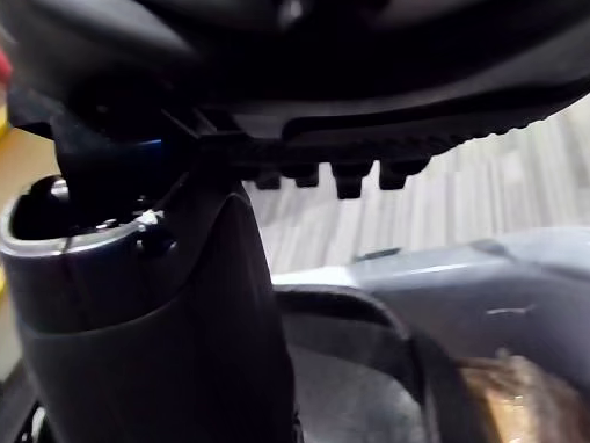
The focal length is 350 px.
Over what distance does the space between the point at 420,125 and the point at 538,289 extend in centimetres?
13.2

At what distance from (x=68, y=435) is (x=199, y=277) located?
0.124 feet

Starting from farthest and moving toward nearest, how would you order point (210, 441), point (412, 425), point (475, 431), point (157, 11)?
point (412, 425) > point (475, 431) > point (210, 441) > point (157, 11)

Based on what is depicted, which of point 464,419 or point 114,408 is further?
point 464,419

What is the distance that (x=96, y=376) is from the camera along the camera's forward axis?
5.8 centimetres

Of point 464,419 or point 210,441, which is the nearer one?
point 210,441

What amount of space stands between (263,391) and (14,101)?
7.6 centimetres

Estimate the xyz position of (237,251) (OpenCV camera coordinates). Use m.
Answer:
(-0.011, 0.006, 0.068)

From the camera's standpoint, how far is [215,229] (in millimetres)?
63

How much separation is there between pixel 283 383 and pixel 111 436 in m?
0.037

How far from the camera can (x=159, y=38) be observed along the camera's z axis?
1.94 inches

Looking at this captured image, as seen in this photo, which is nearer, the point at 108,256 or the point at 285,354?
the point at 108,256

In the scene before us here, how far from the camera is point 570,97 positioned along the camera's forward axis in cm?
6.4

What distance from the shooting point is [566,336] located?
168 mm

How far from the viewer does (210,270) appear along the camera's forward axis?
0.062 meters

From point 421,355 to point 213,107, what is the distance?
0.118 metres

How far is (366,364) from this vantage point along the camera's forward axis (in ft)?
0.546

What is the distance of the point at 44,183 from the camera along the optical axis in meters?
0.065

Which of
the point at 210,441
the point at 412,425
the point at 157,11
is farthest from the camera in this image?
the point at 412,425

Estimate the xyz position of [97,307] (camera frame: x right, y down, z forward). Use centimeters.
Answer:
(-3.1, 1.3, 5.4)

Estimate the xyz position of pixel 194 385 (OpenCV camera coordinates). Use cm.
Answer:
(-1.8, 2.9, 6.3)

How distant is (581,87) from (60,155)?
0.309 feet

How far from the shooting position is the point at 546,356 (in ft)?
0.575
